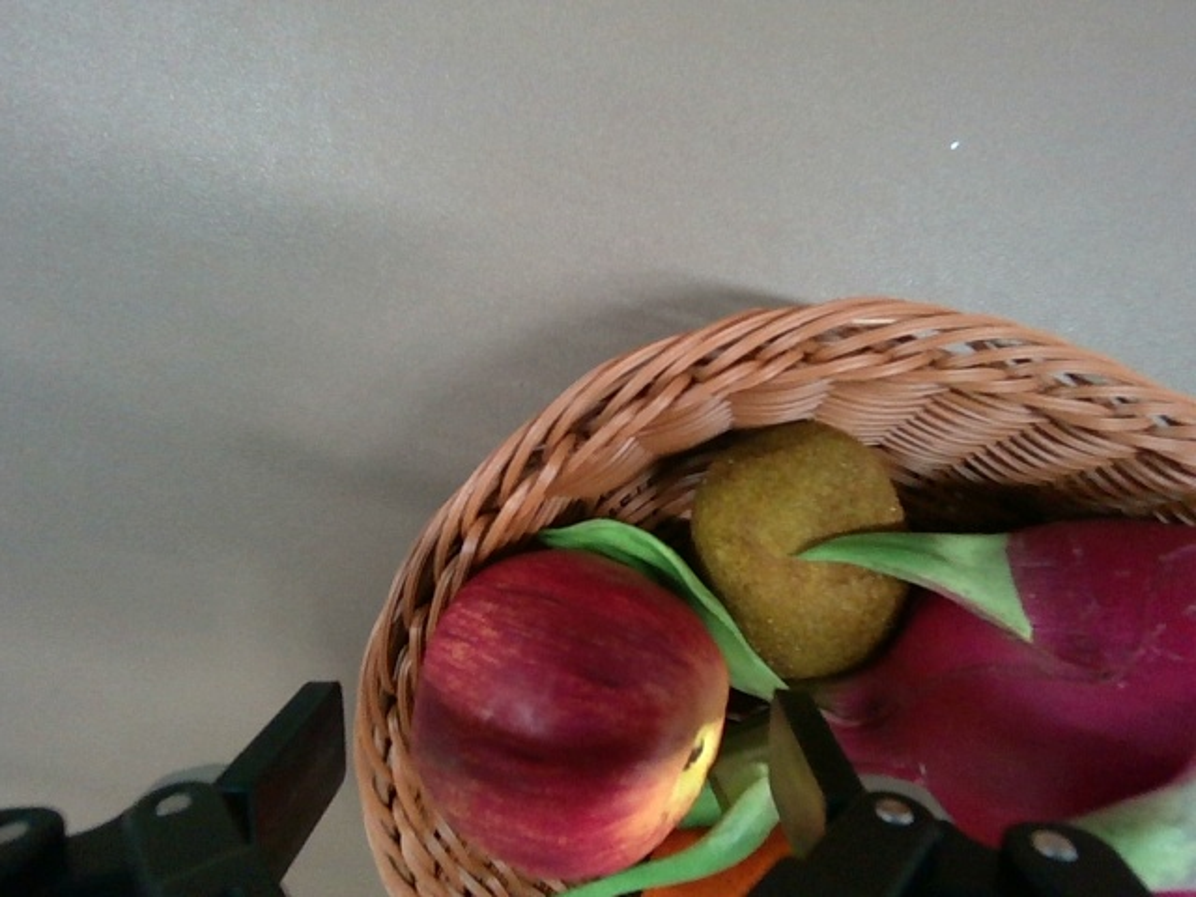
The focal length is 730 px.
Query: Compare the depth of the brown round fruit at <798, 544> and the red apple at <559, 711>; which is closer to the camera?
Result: Going with the red apple.
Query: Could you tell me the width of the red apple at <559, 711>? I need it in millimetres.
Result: I'd estimate 69 millimetres.
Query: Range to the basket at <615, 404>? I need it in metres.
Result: It's 0.163 metres away.
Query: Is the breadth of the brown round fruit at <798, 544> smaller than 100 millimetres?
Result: Yes.
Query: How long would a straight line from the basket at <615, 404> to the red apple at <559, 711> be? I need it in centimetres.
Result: Estimated: 6.6 centimetres.
